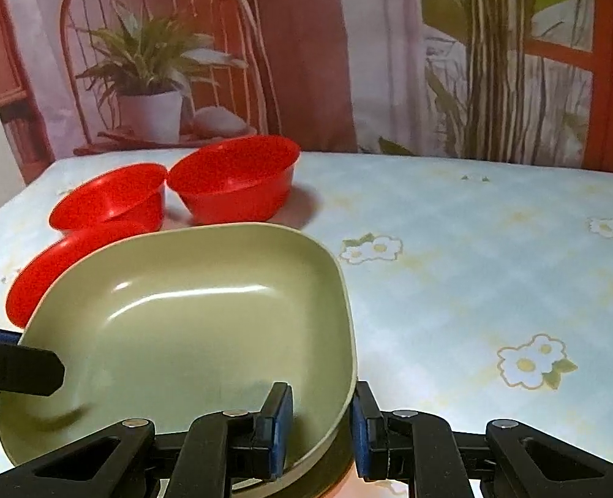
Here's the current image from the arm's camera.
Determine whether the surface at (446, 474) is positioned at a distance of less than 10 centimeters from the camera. Yes
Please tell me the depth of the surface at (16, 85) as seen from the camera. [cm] 77.7
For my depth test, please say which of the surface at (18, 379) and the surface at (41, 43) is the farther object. surface at (41, 43)
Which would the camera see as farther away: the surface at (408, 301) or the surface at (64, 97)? surface at (64, 97)
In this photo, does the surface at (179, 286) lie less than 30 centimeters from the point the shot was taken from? Yes
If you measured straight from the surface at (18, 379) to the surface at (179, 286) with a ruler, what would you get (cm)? 9.0
